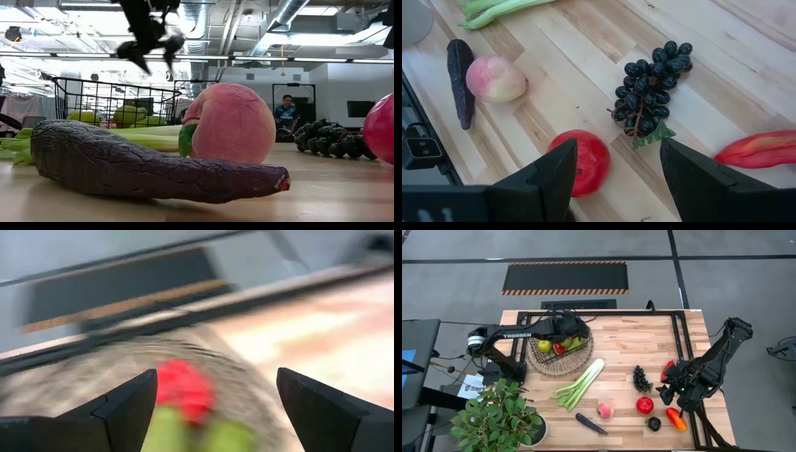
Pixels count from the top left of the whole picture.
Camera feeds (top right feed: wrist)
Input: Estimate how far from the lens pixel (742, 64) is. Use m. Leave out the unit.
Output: 0.255
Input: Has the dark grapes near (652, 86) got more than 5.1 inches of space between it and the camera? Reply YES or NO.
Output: YES
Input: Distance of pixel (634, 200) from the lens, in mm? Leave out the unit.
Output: 259
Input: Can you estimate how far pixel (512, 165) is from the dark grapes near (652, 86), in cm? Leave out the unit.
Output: 24.6
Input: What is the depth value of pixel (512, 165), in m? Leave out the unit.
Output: 0.318
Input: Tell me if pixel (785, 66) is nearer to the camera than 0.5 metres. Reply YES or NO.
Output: YES
